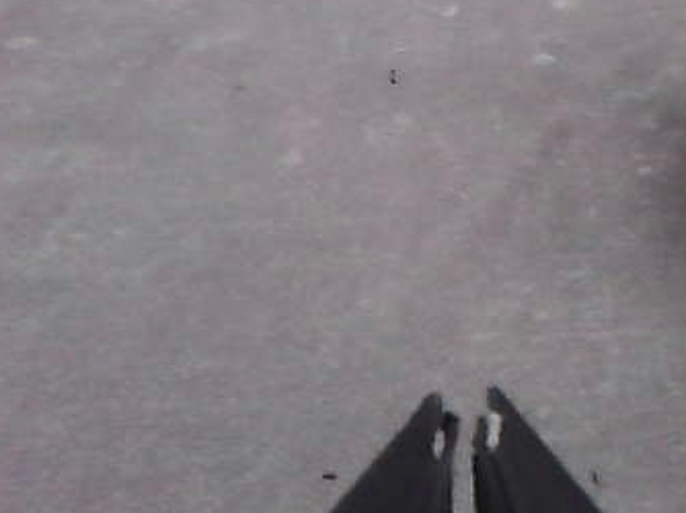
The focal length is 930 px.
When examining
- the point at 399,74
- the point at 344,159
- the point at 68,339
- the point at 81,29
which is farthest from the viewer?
the point at 81,29

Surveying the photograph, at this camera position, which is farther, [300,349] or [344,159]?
[344,159]

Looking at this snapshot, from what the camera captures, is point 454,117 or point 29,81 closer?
point 454,117

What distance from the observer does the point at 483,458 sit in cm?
10.8

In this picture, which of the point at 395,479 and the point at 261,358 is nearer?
the point at 395,479

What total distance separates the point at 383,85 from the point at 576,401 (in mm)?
227

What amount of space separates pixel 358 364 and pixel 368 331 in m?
0.016

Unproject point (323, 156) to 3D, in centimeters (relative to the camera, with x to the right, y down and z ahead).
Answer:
(-0.8, -4.3, 40.4)

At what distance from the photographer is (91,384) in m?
0.307

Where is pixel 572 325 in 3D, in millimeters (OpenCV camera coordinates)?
(74, 23, 299)

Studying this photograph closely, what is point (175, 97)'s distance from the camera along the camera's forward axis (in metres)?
0.465

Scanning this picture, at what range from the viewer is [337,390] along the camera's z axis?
0.950ft

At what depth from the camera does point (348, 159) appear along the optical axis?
400 mm

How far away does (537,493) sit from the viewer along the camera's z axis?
3.77 inches

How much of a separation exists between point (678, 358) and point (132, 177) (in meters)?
0.238

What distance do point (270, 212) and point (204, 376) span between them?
0.091 m

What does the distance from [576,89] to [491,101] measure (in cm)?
4.1

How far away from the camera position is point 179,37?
52.6 centimetres

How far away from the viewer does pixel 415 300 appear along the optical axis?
0.320m

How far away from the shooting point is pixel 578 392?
0.905 feet

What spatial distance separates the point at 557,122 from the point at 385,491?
0.331 meters

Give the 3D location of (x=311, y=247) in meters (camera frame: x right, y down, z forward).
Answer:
(-0.012, -0.004, 0.352)

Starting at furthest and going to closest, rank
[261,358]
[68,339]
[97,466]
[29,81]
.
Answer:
[29,81] → [68,339] → [261,358] → [97,466]
